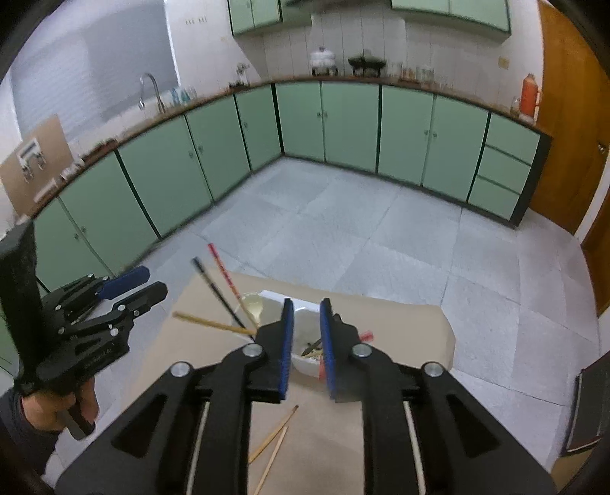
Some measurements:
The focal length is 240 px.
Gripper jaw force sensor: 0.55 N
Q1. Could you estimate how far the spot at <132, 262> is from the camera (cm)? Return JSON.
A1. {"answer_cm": 126}

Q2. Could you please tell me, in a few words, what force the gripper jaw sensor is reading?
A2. 0.55 N

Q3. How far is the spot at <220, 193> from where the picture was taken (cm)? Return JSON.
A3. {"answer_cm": 167}

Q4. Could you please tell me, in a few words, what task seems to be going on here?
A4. Handling thin sticks around a white container

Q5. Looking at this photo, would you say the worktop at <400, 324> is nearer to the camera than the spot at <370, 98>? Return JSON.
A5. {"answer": true}

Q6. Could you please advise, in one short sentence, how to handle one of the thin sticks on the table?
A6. Grip it gently near its middle so it doesn't roll or slip.

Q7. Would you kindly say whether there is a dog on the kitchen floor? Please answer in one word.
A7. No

